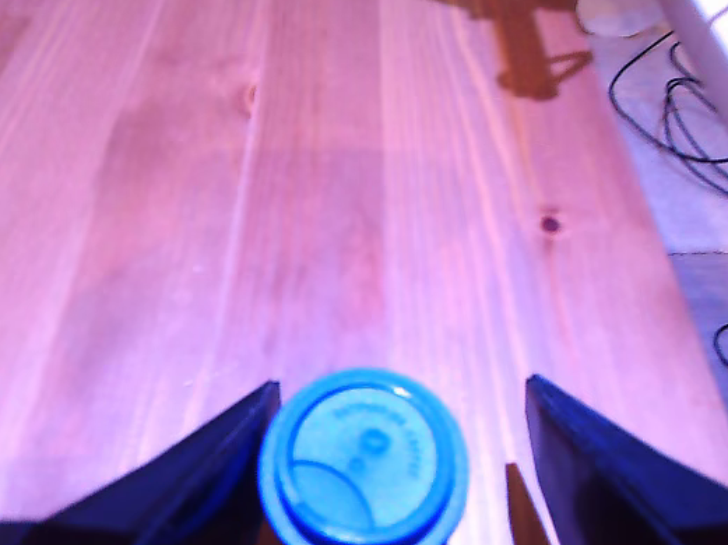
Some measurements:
Of the spot at pixel (528, 139) and the blue coffee capsule at (365, 471), nearest the camera position is the blue coffee capsule at (365, 471).
In camera coordinates, the spot at pixel (495, 208) has a depth of 20.0 centimeters.
The depth of the wooden table at (274, 169) exceeds that of the spot at pixel (537, 312) by 3.2 centimeters.
The blue coffee capsule at (365, 471) lies at a distance from the wooden table at (274, 169) of about 13.0 centimeters.
Weighing the spot at pixel (239, 113) against the spot at pixel (396, 275) for camera distance, the nearer is the spot at pixel (396, 275).
Measured from the camera, the spot at pixel (365, 81) sits behind the spot at pixel (577, 524) by 13.9 centimeters.
